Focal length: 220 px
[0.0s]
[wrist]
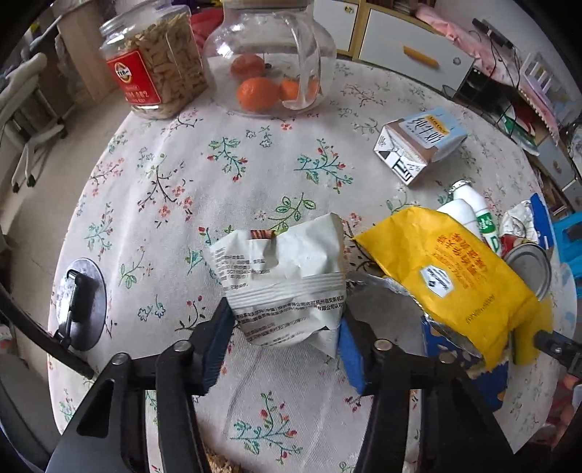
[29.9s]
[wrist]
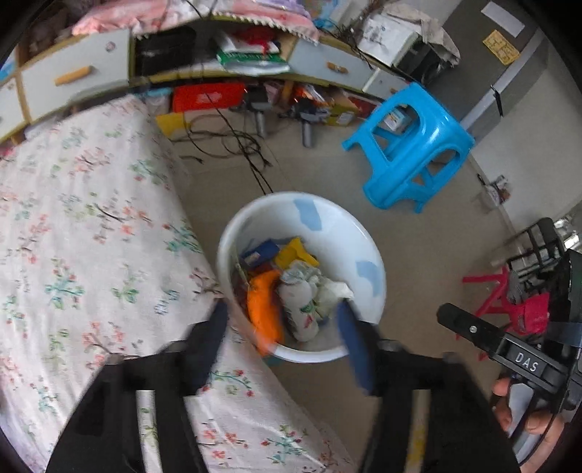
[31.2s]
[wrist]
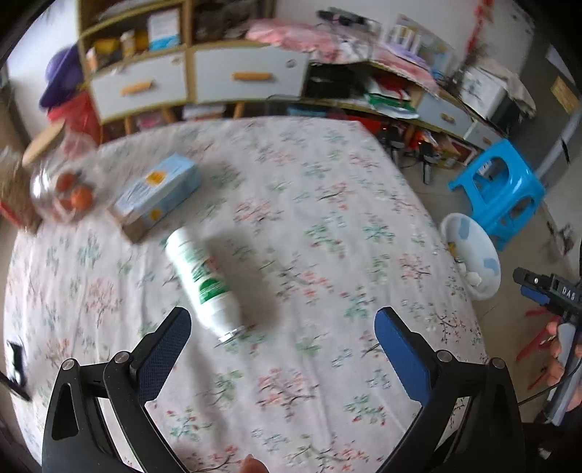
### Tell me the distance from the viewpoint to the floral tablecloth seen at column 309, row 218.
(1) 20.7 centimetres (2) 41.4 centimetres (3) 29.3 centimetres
3

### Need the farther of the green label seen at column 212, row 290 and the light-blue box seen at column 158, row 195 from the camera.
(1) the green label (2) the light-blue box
2

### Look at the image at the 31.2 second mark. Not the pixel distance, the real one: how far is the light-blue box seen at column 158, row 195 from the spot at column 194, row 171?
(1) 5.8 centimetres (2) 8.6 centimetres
1

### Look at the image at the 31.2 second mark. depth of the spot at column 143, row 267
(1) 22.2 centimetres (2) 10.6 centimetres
1

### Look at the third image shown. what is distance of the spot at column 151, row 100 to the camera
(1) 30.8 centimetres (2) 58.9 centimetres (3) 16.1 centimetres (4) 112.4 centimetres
2

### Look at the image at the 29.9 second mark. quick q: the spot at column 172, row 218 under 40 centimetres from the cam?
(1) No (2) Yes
2

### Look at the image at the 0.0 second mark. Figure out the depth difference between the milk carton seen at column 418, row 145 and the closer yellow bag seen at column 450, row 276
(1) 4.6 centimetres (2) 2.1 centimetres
1

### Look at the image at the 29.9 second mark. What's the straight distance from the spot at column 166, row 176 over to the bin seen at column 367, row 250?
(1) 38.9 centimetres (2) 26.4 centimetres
2

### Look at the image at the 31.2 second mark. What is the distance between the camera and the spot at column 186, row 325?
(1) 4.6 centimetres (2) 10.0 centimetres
2

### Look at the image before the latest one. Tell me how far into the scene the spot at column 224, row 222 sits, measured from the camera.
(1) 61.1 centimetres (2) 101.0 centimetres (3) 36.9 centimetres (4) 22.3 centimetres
1

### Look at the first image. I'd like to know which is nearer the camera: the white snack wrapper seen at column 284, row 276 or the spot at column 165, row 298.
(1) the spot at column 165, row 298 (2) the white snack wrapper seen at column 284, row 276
2

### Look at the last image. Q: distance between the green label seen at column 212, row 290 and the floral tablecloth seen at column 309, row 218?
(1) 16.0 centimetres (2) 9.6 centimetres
1

